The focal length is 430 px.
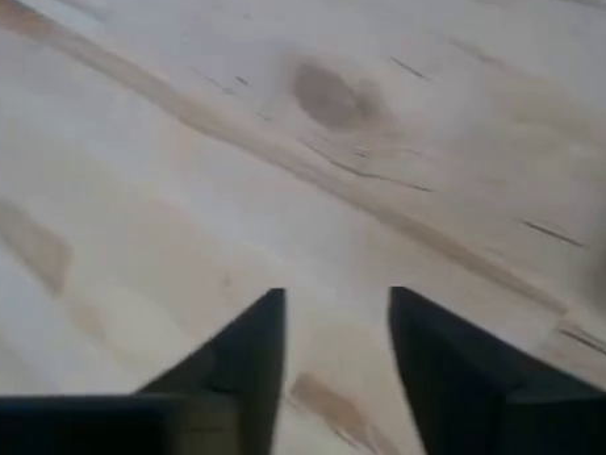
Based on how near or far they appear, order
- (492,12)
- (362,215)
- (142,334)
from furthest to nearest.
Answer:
(142,334) → (362,215) → (492,12)

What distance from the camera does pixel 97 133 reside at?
19.3cm

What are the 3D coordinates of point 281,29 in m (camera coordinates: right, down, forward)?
(-0.008, -0.071, 0.153)

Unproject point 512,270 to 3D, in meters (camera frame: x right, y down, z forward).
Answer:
(0.067, 0.014, 0.136)

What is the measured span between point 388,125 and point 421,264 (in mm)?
49

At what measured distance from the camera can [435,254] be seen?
14.5 cm

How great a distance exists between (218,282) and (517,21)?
5.55 inches

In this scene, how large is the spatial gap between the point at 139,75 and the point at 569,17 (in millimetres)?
157

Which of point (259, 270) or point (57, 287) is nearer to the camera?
point (259, 270)

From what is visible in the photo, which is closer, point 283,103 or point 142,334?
point 283,103

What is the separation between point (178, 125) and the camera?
176mm

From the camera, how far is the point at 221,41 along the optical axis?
163mm

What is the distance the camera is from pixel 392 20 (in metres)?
0.139

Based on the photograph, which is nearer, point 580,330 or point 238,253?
point 580,330

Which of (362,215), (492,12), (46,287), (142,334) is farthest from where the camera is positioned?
(46,287)

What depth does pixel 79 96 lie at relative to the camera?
0.195 metres

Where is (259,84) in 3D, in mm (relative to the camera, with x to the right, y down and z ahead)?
(-16, -53, 160)

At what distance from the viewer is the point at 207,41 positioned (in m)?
0.166

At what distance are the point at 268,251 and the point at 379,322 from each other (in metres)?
0.050

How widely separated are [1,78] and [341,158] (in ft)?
0.598

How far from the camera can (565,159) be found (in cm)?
12.6

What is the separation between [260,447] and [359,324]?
0.292 ft

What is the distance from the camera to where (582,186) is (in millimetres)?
125
